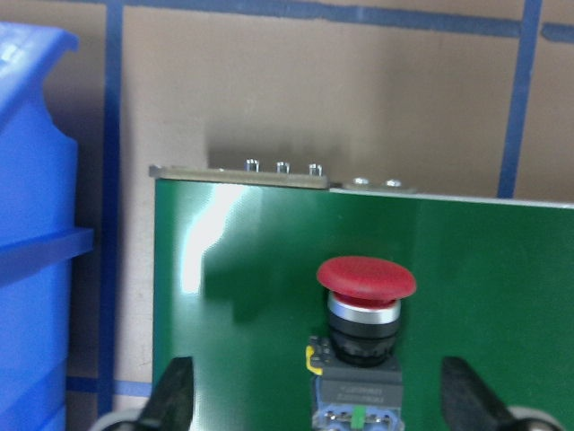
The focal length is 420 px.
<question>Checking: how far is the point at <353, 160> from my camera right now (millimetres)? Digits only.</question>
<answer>251</answer>
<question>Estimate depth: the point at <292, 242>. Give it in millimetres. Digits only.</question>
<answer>190</answer>
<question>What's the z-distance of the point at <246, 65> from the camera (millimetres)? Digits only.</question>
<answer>244</answer>
